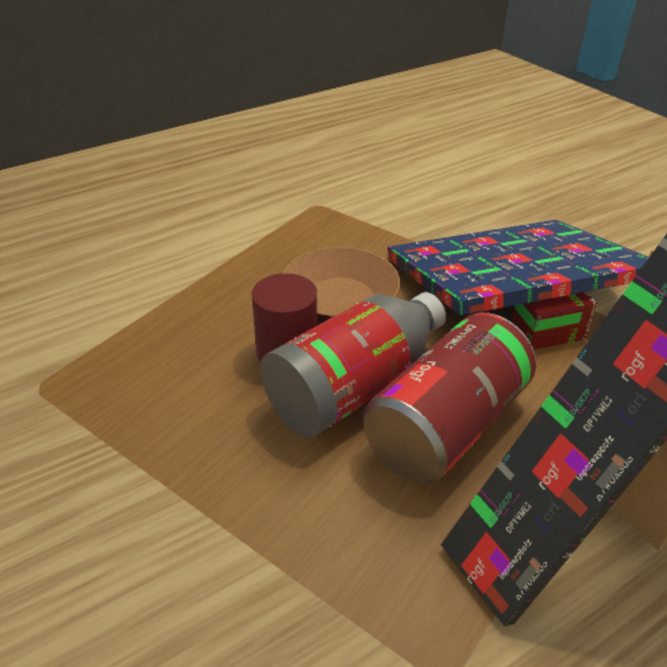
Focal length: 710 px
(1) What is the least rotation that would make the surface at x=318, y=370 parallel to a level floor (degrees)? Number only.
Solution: 30
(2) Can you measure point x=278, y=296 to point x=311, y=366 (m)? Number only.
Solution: 0.084
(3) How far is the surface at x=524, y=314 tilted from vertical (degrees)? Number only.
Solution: 0
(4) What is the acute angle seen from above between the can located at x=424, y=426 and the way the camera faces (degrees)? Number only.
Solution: 40
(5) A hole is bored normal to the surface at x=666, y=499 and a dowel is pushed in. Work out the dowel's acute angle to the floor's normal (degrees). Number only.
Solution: 90
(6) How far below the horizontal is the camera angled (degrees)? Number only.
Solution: 40
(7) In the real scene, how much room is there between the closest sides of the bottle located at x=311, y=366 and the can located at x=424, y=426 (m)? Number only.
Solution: 0.004
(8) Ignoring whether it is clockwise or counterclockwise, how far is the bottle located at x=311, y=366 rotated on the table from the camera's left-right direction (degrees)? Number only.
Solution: 42
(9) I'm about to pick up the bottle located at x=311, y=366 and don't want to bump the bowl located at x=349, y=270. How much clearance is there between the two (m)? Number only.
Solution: 0.008
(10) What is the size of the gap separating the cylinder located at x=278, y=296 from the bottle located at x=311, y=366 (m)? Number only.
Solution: 0.009
